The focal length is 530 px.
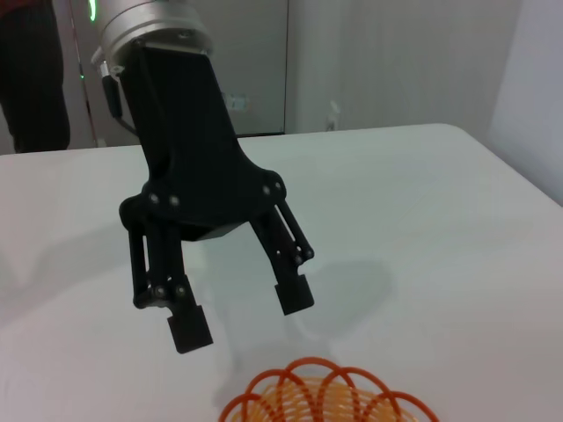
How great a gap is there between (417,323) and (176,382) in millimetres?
188

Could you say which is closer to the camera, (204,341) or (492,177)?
(204,341)

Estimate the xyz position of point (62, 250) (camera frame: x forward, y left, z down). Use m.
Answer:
(0.481, 0.202, 0.034)

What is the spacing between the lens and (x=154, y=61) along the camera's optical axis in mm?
245

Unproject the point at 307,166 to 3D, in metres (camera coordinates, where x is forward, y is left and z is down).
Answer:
(0.621, -0.023, -0.054)

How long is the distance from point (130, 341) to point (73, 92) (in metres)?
1.840

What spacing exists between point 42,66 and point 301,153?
0.965 metres

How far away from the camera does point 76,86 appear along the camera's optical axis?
6.592 ft

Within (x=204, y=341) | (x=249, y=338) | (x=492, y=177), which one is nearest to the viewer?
(x=204, y=341)

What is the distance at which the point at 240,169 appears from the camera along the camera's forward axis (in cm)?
25.2

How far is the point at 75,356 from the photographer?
0.383m

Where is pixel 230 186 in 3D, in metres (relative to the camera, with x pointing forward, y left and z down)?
(0.247, 0.027, -0.012)

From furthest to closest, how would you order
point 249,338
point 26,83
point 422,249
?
1. point 26,83
2. point 422,249
3. point 249,338

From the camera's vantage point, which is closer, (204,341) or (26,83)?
(204,341)

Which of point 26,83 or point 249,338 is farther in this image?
point 26,83

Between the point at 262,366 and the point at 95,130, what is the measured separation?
1974 mm

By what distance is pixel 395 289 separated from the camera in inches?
17.76

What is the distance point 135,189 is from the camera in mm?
566

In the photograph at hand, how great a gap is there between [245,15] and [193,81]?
1838 mm

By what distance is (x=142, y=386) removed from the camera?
1.191ft

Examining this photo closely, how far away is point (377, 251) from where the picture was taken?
49.3cm

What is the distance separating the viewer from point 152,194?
22.7 centimetres

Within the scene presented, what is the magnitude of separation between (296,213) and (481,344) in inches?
8.51
